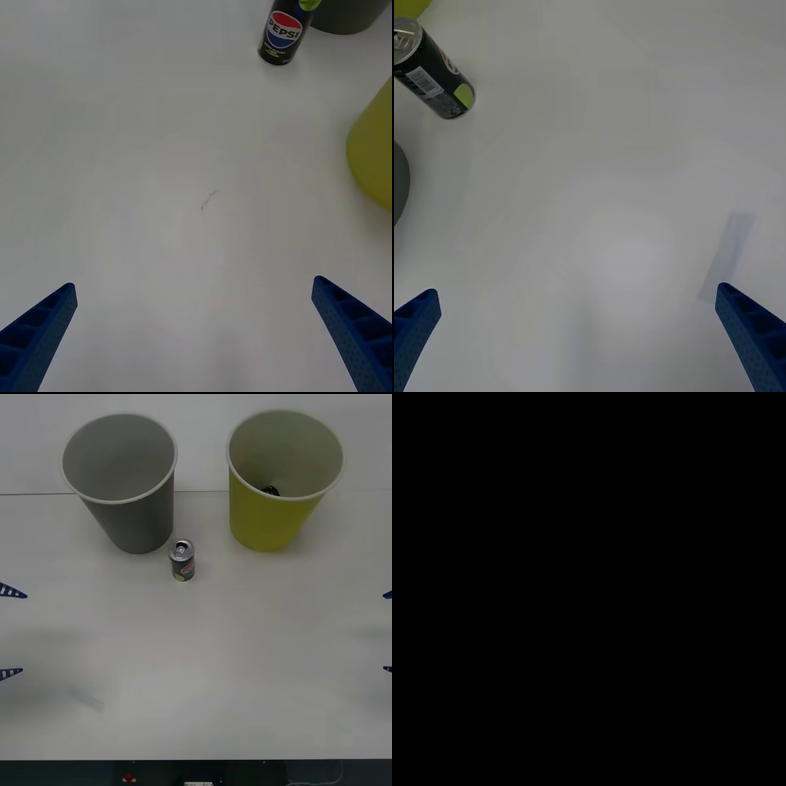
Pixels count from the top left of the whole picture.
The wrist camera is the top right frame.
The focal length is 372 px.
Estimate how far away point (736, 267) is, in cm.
31.0
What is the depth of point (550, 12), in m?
0.43
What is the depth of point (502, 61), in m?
0.43
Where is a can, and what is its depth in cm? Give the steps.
Location: (424, 70)
Edge pixels: (405, 87), (443, 50)
Span in the image = √((443 - 405)² + (87 - 50)²) = 53 px
Real span ≈ 5.1 cm
Depth = focal length · real span / span in the image = 372 · 5.1 / 53 = 35.8 cm
